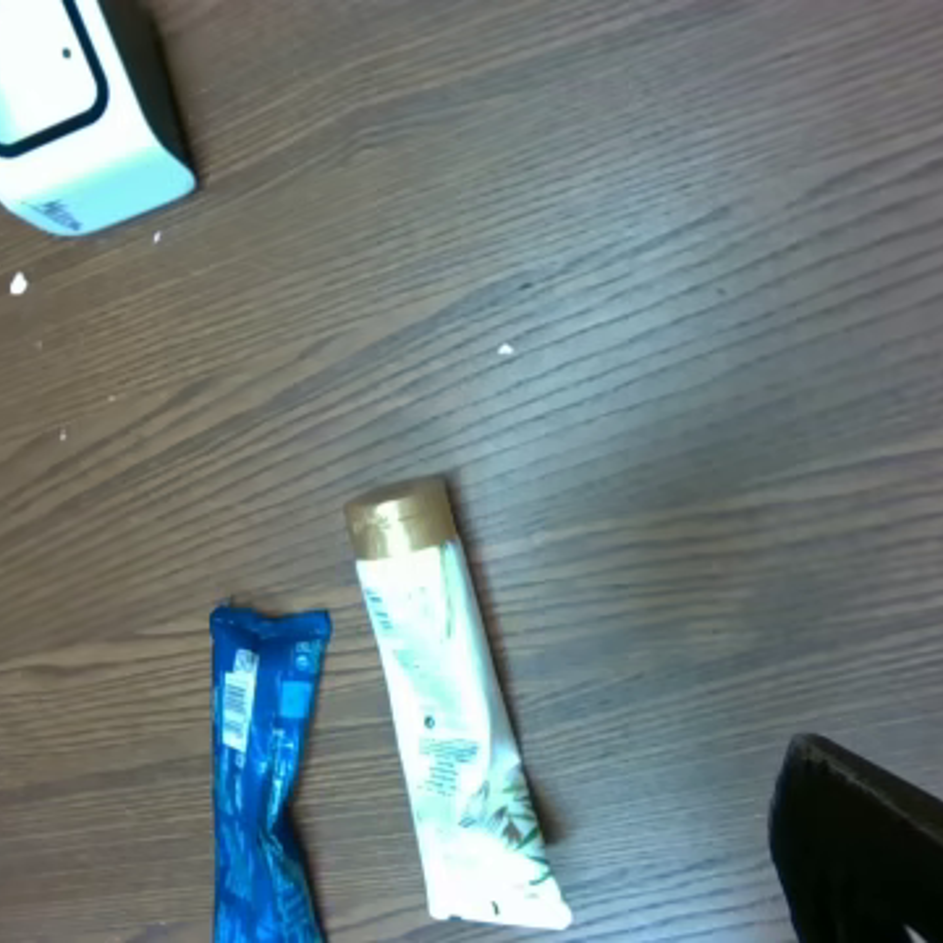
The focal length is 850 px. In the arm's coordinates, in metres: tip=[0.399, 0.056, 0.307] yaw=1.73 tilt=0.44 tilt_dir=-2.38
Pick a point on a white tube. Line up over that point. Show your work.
White tube: at (491, 881)
Going straight down, the gripper lands at: (547, 499)
Error right in the image ≈ -0.019 m
Error up in the image ≈ -0.171 m
Image right, in the arm's axes = (cos(yaw), sin(yaw)) = (cos(1.73), sin(1.73)) = (-0.159, 0.987)
Image up, in the arm's axes = (-sin(yaw), cos(yaw)) = (-0.987, -0.159)
Move = error right × image right + error up × image up = -0.019 × (-0.159, 0.987) + (-0.171) × (-0.987, -0.159) = (0.172, 0.008) m
Goal = tip + move = (0.399, 0.056) + (0.172, 0.008) = (0.571, 0.064) m
Length of the move = √(0.172² + 0.008²) = 0.172 m
Lined up before the move (within 0.02 m)? 0.172 ≥ 0.02, so no
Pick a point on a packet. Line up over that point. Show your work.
Packet: at (268, 650)
Going straight down, the gripper lands at: (547, 499)
Error right in the image ≈ -0.137 m
Error up in the image ≈ -0.080 m
Image right, in the arm's axes = (cos(yaw), sin(yaw)) = (cos(1.73), sin(1.73)) = (-0.159, 0.987)
Image up, in the arm's axes = (-sin(yaw), cos(yaw)) = (-0.987, -0.159)
Move = error right × image right + error up × image up = -0.137 × (-0.159, 0.987) + (-0.080) × (-0.987, -0.159) = (0.101, -0.122) m
Goal = tip + move = (0.399, 0.056) + (0.101, -0.122) = (0.500, -0.066) m
Length of the move = √(0.101² + (-0.122)²) = 0.158 m
Lined up before the move (within 0.02 m)? 0.158 ≥ 0.02, so no
